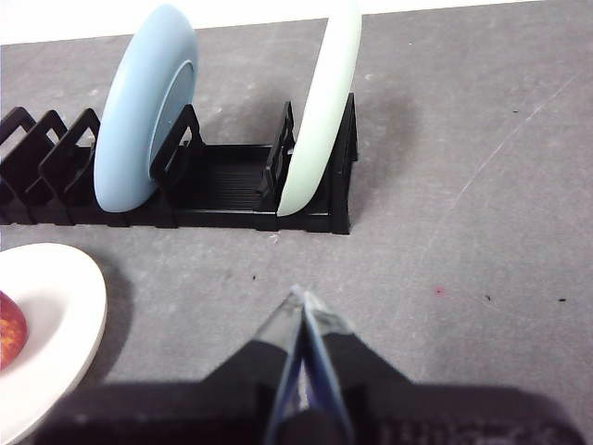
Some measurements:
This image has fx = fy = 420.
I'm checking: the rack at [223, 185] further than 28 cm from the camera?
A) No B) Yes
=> B) Yes
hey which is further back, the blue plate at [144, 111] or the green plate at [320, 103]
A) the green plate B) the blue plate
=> B) the blue plate
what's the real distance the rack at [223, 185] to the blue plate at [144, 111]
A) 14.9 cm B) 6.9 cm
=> A) 14.9 cm
